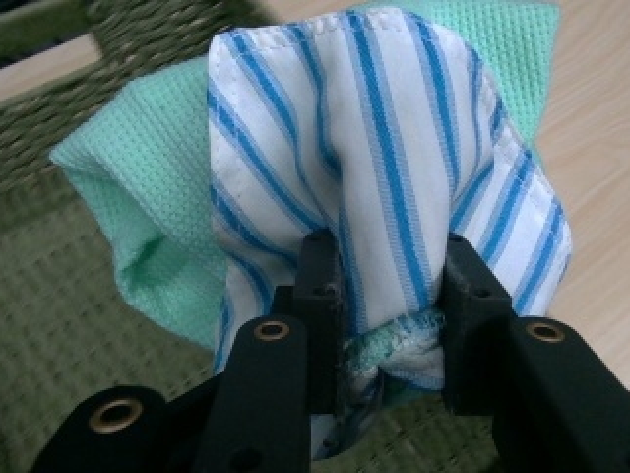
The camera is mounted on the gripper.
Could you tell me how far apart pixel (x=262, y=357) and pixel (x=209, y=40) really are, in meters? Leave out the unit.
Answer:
0.298
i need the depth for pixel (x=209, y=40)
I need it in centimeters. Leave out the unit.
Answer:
30.9
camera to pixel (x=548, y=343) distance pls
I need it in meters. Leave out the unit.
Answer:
0.065
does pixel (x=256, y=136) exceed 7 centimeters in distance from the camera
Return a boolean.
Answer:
true
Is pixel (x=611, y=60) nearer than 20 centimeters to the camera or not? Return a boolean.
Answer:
false
